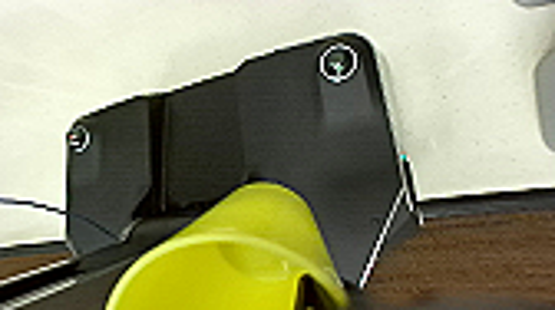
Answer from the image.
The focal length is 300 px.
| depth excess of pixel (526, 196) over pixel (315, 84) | 14.5 centimeters. |
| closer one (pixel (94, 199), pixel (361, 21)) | Pixel (94, 199). |
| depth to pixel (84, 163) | 61.6 centimeters. |
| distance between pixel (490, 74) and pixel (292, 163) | 48.7 centimeters. |
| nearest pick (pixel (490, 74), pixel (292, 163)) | Pixel (292, 163). |
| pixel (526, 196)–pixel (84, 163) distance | 90.0 centimeters. |
